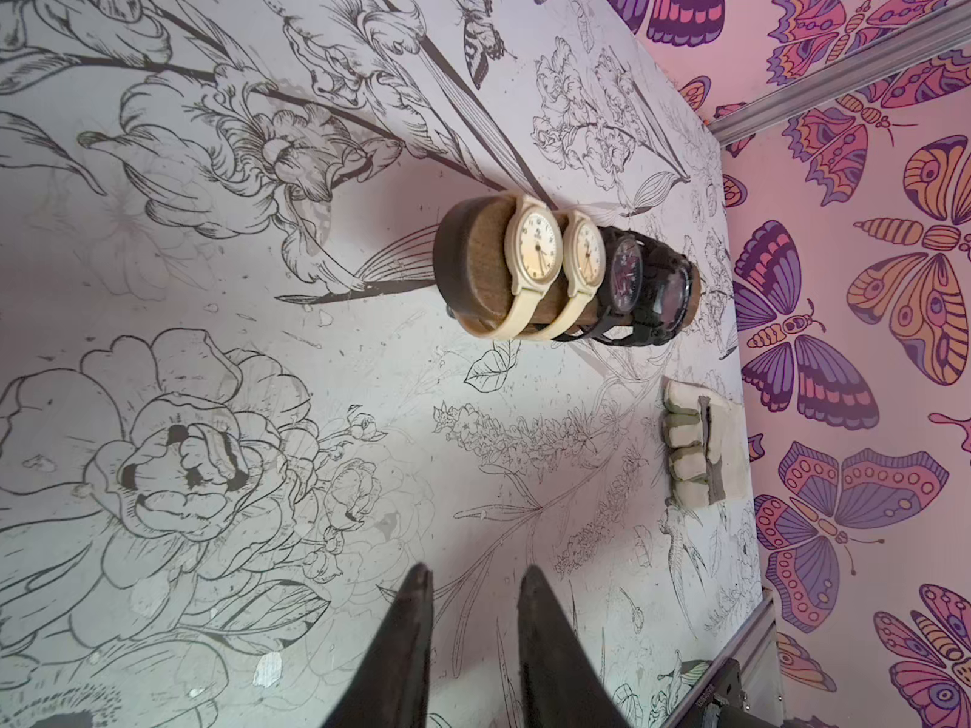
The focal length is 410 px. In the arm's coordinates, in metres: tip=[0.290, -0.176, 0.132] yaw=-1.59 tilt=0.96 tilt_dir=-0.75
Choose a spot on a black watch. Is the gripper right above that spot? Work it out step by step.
Black watch: at (618, 294)
Going straight down, the gripper lands at: (291, 518)
Error right in the image: about 0.133 m
Error up in the image: about 0.105 m
Image right, in the arm's axes = (cos(yaw), sin(yaw)) = (cos(-1.59), sin(-1.59)) = (-0.019, -1.000)
Image up, in the arm's axes = (-sin(yaw), cos(yaw)) = (1.000, -0.019)
Move = error right * image right + error up * image up = 0.133 * (-0.019, -1.000) + 0.105 * (1.000, -0.019) = (0.102, -0.135) m
Goal = tip + move = (0.290, -0.176) + (0.102, -0.135) = (0.392, -0.311) m
Distance to move = sqrt(0.102^2 + (-0.135)^2) = 0.169 m
Lined up (within 0.02 m)? 0.169 >= 0.02, so no
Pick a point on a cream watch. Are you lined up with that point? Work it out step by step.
Cream watch: at (581, 233)
Going straight down, the gripper lands at: (291, 518)
Error right in the image: about 0.089 m
Error up in the image: about 0.122 m
Image right, in the arm's axes = (cos(yaw), sin(yaw)) = (cos(-1.59), sin(-1.59)) = (-0.019, -1.000)
Image up, in the arm's axes = (-sin(yaw), cos(yaw)) = (1.000, -0.019)
Move = error right * image right + error up * image up = 0.089 * (-0.019, -1.000) + 0.122 * (1.000, -0.019) = (0.120, -0.091) m
Goal = tip + move = (0.290, -0.176) + (0.120, -0.091) = (0.410, -0.267) m
Distance to move = sqrt(0.120^2 + (-0.091)^2) = 0.151 m
Lined up (within 0.02 m)? 0.151 >= 0.02, so no
